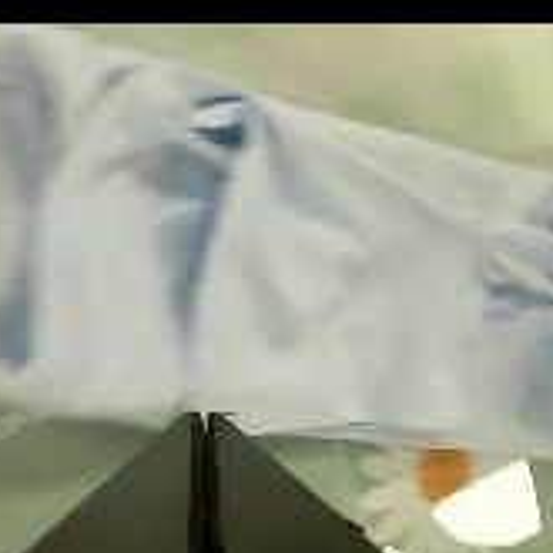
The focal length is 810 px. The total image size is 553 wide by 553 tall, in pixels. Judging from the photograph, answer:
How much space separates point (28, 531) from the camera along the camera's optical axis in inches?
13.89

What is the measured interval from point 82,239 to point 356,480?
201 mm

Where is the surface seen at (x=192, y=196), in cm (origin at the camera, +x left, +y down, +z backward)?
(4.0, -3.9, -38.8)

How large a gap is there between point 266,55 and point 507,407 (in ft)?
0.834

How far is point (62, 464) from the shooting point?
0.360 metres

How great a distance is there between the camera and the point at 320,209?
42.5 cm

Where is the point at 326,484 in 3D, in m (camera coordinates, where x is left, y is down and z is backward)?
(-0.027, 0.112, -0.432)

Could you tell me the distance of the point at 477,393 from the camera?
0.482 meters

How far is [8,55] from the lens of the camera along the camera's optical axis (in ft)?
1.107

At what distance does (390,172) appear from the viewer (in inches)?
17.48

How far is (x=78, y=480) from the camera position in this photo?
1.194 feet

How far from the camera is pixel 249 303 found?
0.405 meters

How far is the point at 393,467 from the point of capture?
1.488 ft

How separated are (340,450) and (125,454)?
0.402 ft

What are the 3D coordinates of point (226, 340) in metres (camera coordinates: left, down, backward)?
(0.025, 0.032, -0.399)

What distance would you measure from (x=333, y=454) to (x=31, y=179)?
21.3 cm

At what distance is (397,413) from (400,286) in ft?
0.234

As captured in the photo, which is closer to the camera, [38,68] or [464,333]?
[38,68]

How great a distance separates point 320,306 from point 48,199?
153mm
